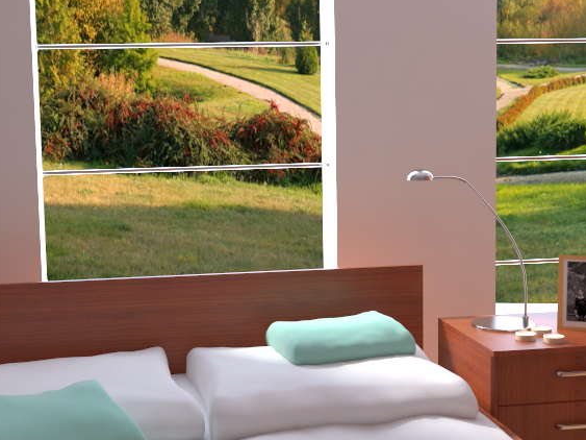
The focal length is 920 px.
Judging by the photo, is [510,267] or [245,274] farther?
[510,267]

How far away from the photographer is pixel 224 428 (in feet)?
6.43

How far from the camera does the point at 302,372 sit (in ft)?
7.06

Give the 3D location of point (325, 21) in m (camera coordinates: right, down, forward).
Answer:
(0.10, -0.62, 2.89)

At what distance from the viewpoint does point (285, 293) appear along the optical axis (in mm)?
2574

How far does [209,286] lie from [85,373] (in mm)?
469

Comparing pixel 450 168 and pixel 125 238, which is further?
pixel 125 238

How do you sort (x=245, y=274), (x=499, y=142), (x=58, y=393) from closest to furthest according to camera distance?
(x=58, y=393), (x=245, y=274), (x=499, y=142)

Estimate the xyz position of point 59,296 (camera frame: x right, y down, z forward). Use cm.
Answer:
(-63, 21, 246)

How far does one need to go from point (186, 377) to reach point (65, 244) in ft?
7.98

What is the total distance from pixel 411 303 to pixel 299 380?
650 millimetres

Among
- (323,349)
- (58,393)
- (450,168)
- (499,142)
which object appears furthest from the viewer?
(499,142)

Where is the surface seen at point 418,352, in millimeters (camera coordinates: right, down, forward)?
(313, 331, 2327)

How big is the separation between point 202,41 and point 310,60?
1.89ft

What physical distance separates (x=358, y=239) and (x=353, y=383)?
822 millimetres

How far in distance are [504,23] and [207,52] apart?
155 centimetres

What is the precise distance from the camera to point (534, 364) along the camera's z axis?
88.7 inches

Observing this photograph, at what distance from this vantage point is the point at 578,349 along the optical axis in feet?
7.38

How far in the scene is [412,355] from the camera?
228cm

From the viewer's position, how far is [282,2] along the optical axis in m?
4.81

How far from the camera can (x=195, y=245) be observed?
487cm

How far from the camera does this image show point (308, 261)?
497cm

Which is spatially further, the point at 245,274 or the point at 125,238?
the point at 125,238
